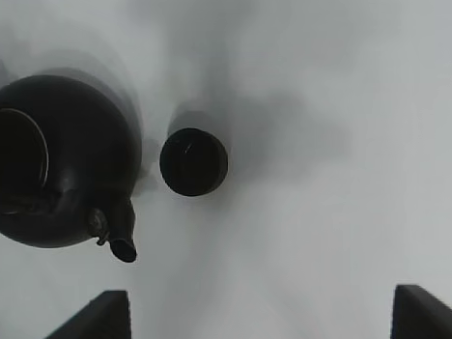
1. Want the kettle farther from the image centre? Push it from which side, left or right?
a. right
b. left
a
2. If a cloth were dragged sideways across the view toward the right, which would be the final one it met, the kettle or the teacup?
a. the kettle
b. the teacup
b
